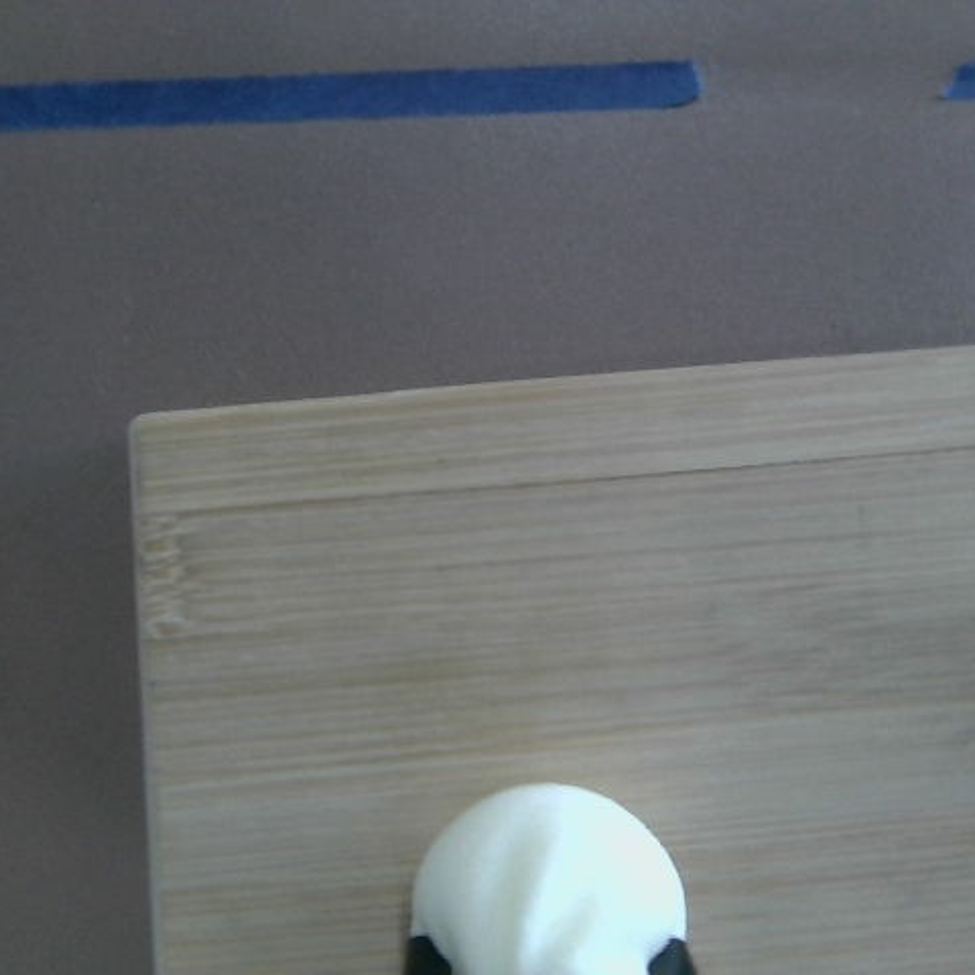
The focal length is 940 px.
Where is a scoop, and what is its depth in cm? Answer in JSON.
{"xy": [543, 882], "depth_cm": 14.4}
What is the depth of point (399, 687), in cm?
17.1
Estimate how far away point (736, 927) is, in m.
0.169
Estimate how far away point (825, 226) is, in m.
0.197
